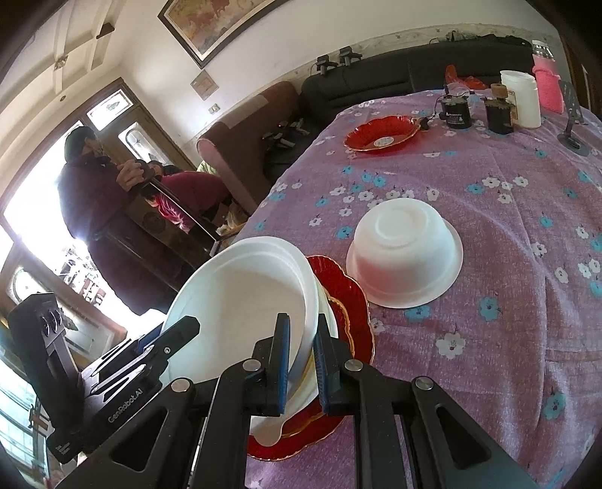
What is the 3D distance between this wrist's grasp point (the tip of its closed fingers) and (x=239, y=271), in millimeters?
85

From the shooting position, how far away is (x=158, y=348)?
0.141m

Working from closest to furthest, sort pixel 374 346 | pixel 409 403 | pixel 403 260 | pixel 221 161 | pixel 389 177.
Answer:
pixel 409 403
pixel 374 346
pixel 403 260
pixel 389 177
pixel 221 161

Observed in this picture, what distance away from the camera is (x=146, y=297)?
0.809m

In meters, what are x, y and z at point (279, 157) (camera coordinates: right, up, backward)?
(-0.108, 0.642, -1.353)

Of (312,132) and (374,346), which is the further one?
(312,132)

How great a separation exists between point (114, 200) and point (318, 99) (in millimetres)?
1444

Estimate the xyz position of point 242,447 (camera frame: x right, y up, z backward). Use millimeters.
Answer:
(-15, -51, -46)

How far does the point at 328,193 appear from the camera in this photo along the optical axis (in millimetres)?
377

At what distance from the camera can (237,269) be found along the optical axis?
19.2 centimetres

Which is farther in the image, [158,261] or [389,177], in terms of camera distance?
[158,261]

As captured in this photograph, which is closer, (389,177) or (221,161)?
(389,177)

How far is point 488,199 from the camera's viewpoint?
20.4 cm

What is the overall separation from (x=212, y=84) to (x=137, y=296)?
7.370 ft

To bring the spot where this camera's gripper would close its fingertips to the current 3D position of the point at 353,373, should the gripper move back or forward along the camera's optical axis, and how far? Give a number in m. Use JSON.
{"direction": "back", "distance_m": 0.056}

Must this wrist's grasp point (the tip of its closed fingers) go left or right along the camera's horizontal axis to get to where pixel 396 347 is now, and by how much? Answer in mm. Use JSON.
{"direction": "right", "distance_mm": 85}

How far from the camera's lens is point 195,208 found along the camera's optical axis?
58.92 inches

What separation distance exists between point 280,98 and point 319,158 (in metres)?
1.410

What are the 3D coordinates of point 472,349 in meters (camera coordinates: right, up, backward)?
(0.142, -0.073, -0.137)

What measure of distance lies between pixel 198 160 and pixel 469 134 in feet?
11.258

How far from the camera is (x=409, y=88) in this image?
988 mm

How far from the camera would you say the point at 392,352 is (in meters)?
0.176

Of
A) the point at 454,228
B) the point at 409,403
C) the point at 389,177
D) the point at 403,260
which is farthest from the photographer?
the point at 389,177

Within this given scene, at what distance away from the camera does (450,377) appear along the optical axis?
5.31 inches

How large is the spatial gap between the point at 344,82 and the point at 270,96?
0.550 metres

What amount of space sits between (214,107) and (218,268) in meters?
2.698

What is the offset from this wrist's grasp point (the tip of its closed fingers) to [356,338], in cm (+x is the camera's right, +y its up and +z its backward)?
(4.4, -2.3, -3.3)
